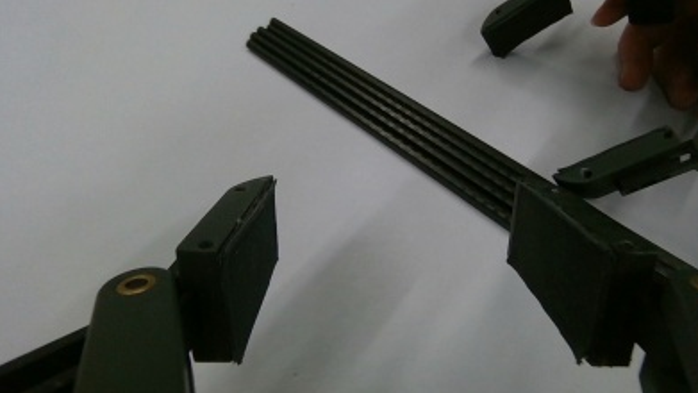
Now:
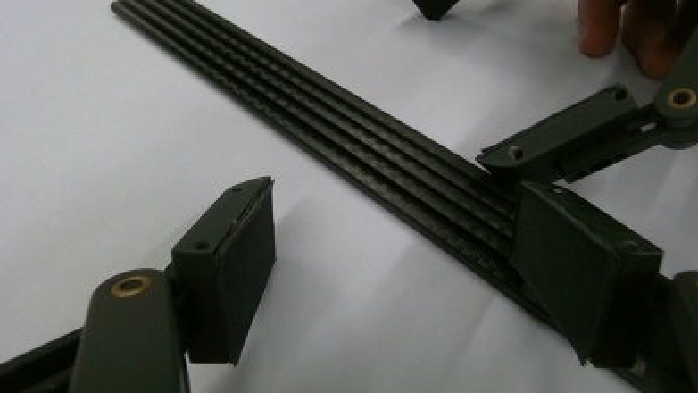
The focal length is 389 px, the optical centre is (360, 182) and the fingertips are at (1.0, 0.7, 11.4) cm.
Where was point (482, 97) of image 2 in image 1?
[544, 124]
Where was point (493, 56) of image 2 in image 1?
[549, 88]
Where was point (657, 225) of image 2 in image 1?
[689, 233]
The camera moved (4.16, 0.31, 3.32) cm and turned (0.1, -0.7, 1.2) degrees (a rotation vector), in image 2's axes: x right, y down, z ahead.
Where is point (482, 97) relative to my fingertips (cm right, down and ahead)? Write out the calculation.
In image 1: (544, 124)
Lens distortion: small
With the camera's turn undone = (544, 124) rotated by (-0.1, 0.7, -1.2) degrees = (549, 120)
Parallax in x = 549 - 482 = 67 px
Pixels from centre = 549 - 360 = 189 px
Depth = (focal length * move right - pixels from centre * move ahead) / parallax = (389 * 4.16 - 189 * 3.32) / 67 = (1618.24 - 627.48) / 67 = 990.76 / 67 = 14.8 cm
Right of the camera = (x - centre x) * depth / focal length = (482 - 360) * 14.8 / 389 = 4.6 cm
Down from the camera = (y - centre y) * depth / focal length = (97 - 182) * 14.8 / 389 = -3.2 cm
Offset = (right, down, depth) - fingertips = (4.6, -3.2, 14.8) - (1.0, 0.7, 11.4) = (3.6, -3.9, 3.4) cm
Is that point where the fingertips would close? no
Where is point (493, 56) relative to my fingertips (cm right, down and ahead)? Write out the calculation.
In image 1: (549, 88)
Lens distortion: small
With the camera's turn undone = (549, 88) rotated by (-0.1, 0.7, -1.2) degrees = (553, 84)
Parallax in x = 553 - 493 = 60 px
Pixels from centre = 553 - 360 = 193 px
Depth = (focal length * move right - pixels from centre * move ahead) / parallax = (389 * 4.16 - 193 * 3.32) / 60 = (1618.24 - 640.76) / 60 = 977.48 / 60 = 16.3 cm
Right of the camera = (x - centre x) * depth / focal length = (493 - 360) * 16.3 / 389 = 5.6 cm
Down from the camera = (y - centre y) * depth / focal length = (56 - 182) * 16.3 / 389 = -5.3 cm
Offset = (right, down, depth) - fingertips = (5.6, -5.3, 16.3) - (1.0, 0.7, 11.4) = (4.6, -6.0, 4.9) cm
Is that point where the fingertips would close? no
